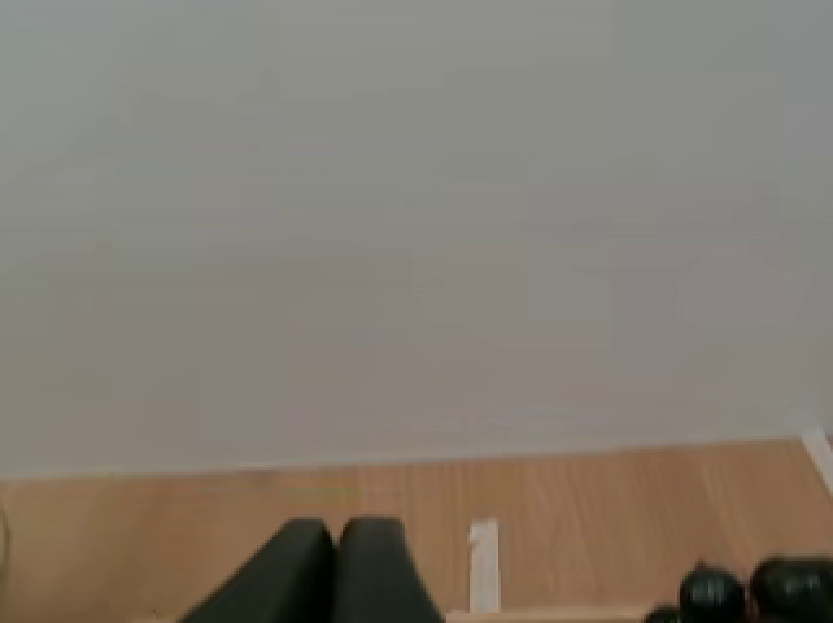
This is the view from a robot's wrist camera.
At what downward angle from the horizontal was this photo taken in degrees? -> 22
